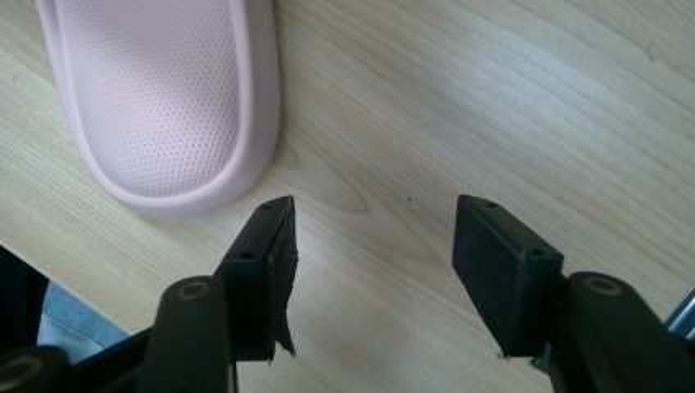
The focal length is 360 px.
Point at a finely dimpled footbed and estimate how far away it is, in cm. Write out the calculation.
Pixel: (146, 59)
Endpoints: (66, 107), (276, 107)
Span in pixels = 276 - 66 = 210 px
True span ≈ 8.5 cm
Distance = focal length × true span / span in pixels = 360 × 8.5 / 210 = 14.6 cm
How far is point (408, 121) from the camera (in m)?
0.164
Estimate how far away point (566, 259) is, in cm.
16.3
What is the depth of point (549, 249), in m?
0.071
